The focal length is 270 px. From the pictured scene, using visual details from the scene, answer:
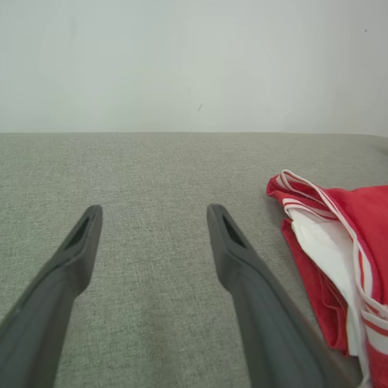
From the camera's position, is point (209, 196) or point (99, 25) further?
point (99, 25)

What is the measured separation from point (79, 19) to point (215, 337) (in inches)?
19.20

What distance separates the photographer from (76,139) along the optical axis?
1.076ft

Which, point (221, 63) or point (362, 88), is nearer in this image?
point (221, 63)

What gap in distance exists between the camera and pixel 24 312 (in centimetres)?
5.6

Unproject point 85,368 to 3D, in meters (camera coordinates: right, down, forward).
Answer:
(-0.054, 0.088, 0.126)

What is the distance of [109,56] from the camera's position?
1.475ft

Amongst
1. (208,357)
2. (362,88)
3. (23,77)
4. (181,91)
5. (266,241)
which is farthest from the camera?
(362,88)

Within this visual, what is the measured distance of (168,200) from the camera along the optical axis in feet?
0.784

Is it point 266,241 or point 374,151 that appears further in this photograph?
point 374,151

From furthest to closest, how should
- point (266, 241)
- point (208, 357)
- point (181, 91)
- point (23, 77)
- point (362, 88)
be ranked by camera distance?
point (362, 88) > point (181, 91) > point (23, 77) > point (266, 241) > point (208, 357)

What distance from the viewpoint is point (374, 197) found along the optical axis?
239 millimetres

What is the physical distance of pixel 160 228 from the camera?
8.22 inches

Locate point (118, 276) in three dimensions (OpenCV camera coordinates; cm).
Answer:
(-5.0, 5.4, 16.7)

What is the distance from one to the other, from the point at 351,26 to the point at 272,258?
0.634 m

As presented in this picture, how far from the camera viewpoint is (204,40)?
50.2 cm

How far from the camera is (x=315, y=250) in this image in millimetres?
193

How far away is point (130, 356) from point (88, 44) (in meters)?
0.474

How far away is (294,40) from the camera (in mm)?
572

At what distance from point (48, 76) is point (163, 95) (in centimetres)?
21.9

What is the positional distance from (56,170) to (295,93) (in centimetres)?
58.9

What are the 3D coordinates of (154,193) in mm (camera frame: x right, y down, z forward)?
(-38, 0, 244)

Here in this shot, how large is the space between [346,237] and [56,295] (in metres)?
0.200
